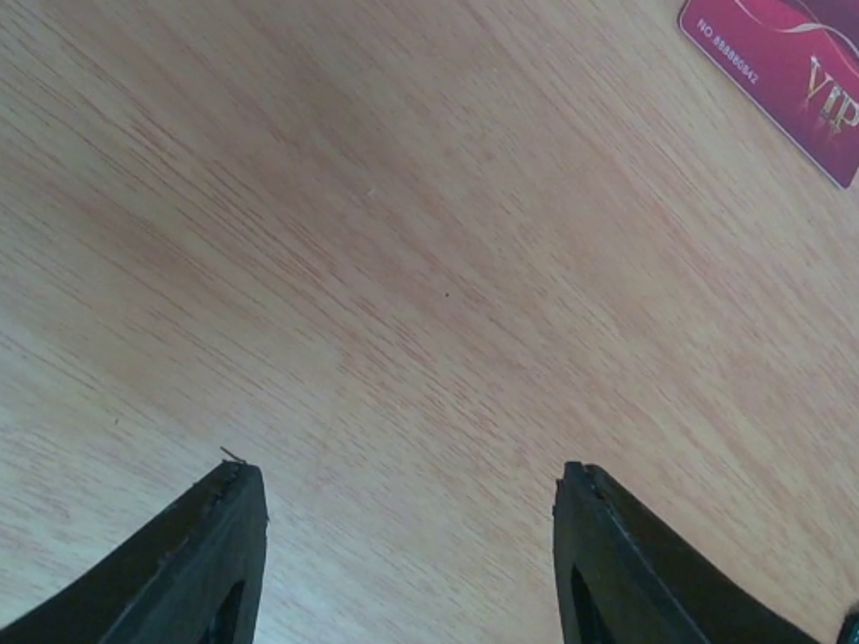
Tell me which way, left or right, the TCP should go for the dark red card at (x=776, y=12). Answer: Should be right.
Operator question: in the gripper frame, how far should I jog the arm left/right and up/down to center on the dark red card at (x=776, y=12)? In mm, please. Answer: You'd move 106 mm to the right and 54 mm up.
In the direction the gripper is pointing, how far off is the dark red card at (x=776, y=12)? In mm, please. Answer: Something like 138 mm.
